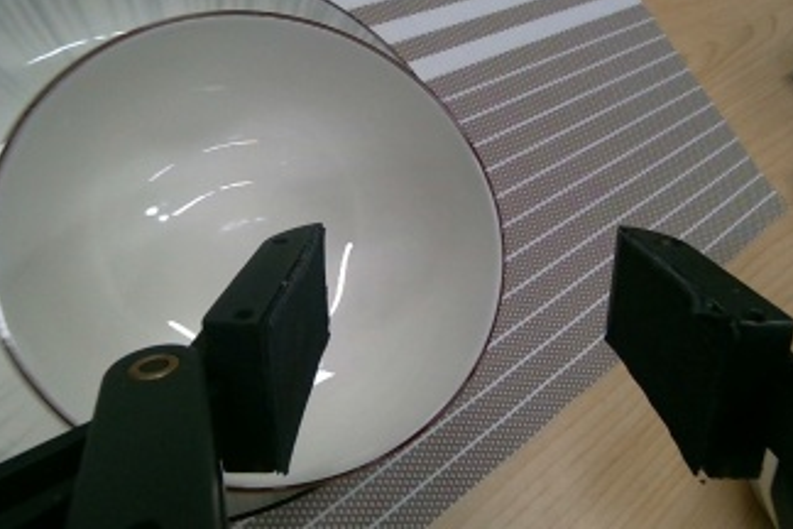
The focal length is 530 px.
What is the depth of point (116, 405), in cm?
6.2
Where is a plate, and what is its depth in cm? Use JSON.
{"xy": [238, 128], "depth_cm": 19.6}
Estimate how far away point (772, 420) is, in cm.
7.1
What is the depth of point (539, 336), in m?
0.221
